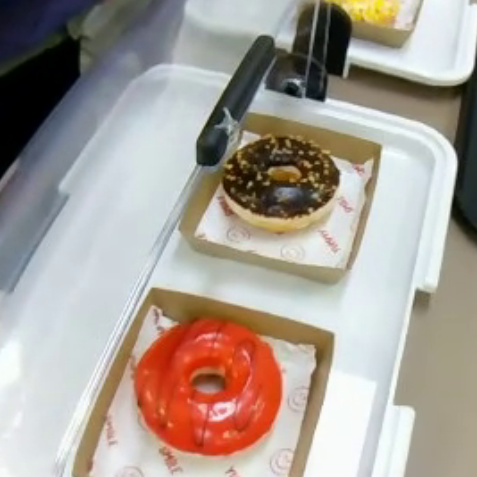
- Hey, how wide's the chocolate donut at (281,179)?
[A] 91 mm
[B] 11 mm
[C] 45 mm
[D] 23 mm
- A
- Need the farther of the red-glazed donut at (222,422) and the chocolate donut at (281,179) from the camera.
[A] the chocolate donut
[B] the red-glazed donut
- A
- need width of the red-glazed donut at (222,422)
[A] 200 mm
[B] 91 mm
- B
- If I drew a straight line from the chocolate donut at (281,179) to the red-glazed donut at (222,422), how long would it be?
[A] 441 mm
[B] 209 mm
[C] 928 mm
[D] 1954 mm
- B
